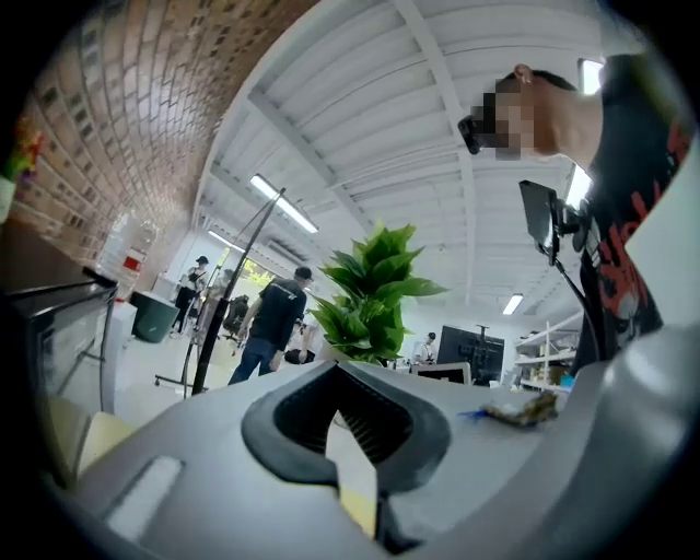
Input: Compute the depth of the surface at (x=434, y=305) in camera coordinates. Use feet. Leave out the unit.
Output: 12.8
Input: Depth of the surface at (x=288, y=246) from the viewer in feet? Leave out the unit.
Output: 14.6
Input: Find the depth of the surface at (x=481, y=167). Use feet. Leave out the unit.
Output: 4.0
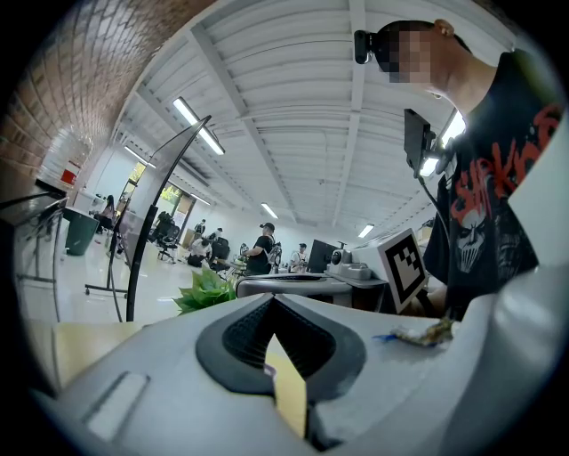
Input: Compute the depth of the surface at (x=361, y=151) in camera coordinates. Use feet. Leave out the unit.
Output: 5.8
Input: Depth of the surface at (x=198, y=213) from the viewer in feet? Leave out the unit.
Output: 14.8
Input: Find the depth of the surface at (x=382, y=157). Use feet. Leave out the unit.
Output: 5.5
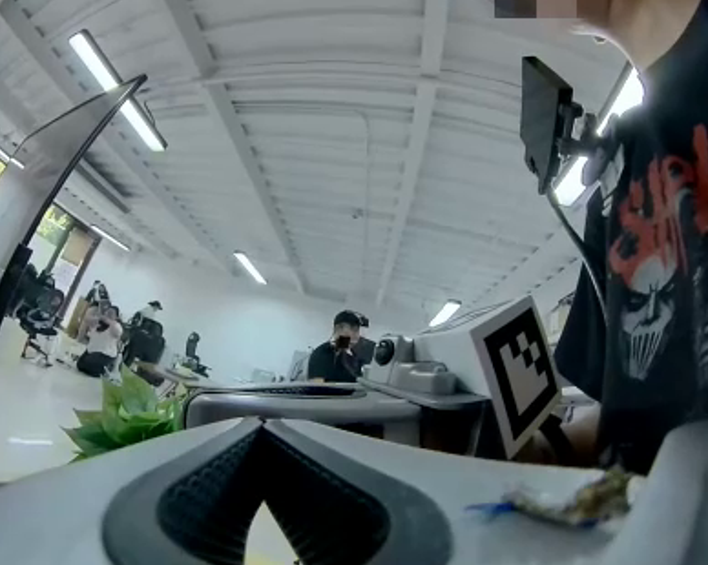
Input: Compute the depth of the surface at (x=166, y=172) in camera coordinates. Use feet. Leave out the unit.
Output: 9.4
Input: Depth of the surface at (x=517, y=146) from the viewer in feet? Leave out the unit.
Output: 6.1
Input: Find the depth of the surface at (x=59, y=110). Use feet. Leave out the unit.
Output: 5.8
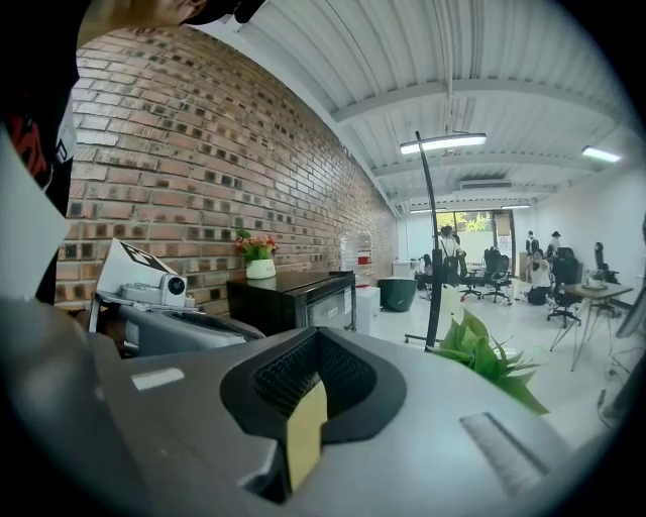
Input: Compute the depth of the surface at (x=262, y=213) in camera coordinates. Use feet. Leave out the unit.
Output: 2.5
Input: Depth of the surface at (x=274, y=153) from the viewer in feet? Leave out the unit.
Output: 2.6
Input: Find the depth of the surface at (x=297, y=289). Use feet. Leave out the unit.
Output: 1.4
